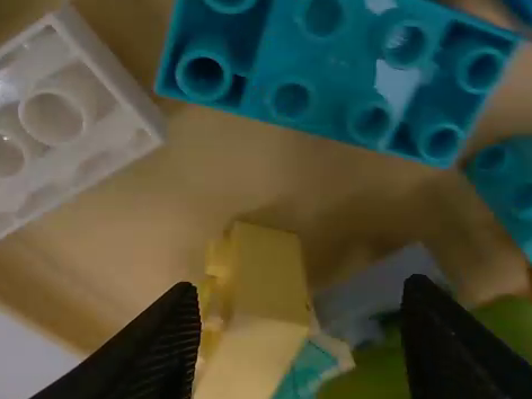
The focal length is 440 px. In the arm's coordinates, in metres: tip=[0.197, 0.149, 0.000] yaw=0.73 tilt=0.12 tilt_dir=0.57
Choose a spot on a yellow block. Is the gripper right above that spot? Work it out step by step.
Yellow block: pixel (256, 321)
Where the gripper would land: (291, 205)
Gap right in the image ~ -0.012 m
Gap up in the image ~ -0.012 m
Image right, in the arm's axes = (cos(yaw), sin(yaw)) = (cos(0.73), sin(0.73)) = (0.745, 0.667)
Image up, in the arm's axes = (-sin(yaw), cos(yaw)) = (-0.667, 0.745)
Move = gap right * image right + gap up * image up = -0.012 * (0.745, 0.667) + (-0.012) * (-0.667, 0.745) = (-0.001, -0.017) m
New position = tip + move = (0.197, 0.149) + (-0.001, -0.017) = (0.196, 0.132) m
Distance to move = sqrt((-0.001)**2 + (-0.017)**2) = 0.017 m
Lined up (within 0.02 m)? 0.017 < 0.02, so yes
